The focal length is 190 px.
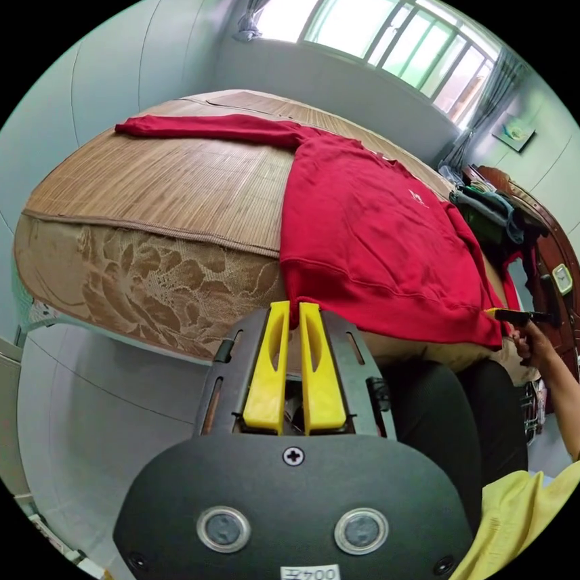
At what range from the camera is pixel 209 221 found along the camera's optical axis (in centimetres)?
20.2

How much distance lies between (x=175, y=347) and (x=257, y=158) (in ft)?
1.16

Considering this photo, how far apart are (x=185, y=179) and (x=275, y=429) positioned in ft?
1.04

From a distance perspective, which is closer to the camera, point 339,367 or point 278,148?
point 339,367

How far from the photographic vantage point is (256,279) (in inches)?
7.70

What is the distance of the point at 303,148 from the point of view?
35.6 cm

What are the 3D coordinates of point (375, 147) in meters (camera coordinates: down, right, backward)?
(-0.685, 0.394, -0.716)

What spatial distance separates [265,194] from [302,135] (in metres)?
0.27

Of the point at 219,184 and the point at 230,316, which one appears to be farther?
the point at 219,184

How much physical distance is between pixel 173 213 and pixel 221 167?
0.462ft

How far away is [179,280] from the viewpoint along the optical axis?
184 mm

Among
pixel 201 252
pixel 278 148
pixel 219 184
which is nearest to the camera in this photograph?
pixel 201 252

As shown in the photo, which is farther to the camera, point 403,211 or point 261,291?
point 403,211

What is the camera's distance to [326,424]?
0.06m

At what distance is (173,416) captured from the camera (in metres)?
0.45

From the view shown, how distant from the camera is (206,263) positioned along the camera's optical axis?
0.617 feet

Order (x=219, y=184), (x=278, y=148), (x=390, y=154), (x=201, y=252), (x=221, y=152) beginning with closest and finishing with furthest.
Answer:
(x=201, y=252) < (x=219, y=184) < (x=221, y=152) < (x=278, y=148) < (x=390, y=154)

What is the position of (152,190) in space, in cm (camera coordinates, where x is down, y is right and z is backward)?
(-14.1, -18.9, -20.6)

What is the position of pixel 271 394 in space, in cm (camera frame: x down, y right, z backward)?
(4.0, -0.7, -6.6)

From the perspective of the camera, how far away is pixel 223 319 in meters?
0.20

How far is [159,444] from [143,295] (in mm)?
554

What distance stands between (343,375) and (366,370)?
11 millimetres

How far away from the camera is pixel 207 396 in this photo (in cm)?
6.4
